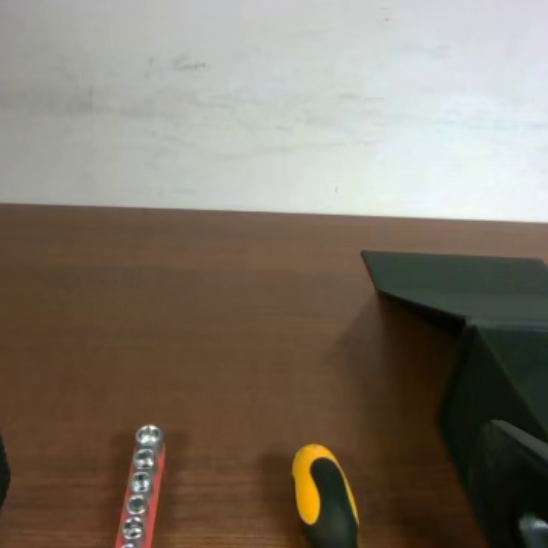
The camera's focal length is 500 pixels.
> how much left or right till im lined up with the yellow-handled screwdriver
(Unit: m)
Right by 0.041m.
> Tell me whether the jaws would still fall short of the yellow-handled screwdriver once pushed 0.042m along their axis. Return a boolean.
True
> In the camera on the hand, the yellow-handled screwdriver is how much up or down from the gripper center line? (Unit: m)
Down by 0.134m.
